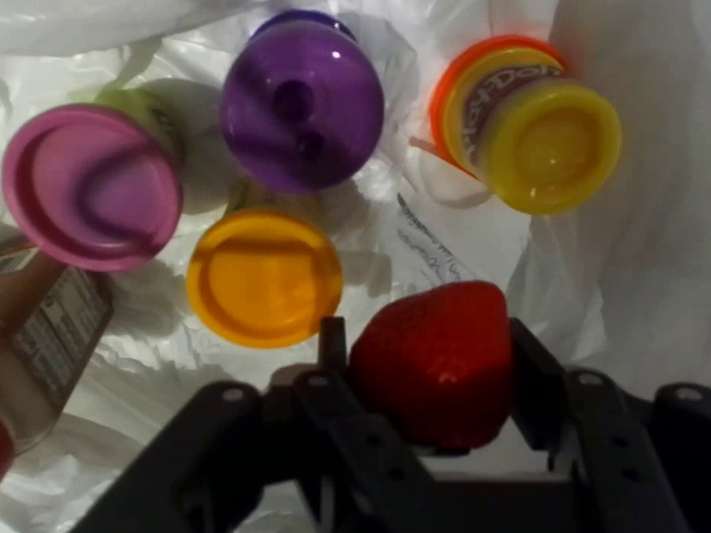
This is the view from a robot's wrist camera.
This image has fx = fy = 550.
**Question:** Tell me how far into the scene the shiny purple container sits, measured from the camera. Tell me briefly.
**Answer:** About 14.7 centimeters from the camera.

**Question:** Set the gripper width for the pink-lidded tub at pixel (92,190): how wide is it? Answer in a sentence.
**Answer:** It's about 5.1 centimeters across.

**Question:** If I'm looking through this camera, how far away is the orange-lidded tub at pixel (264,280)? Answer in a sentence.
**Answer:** The depth is 18.0 centimeters.

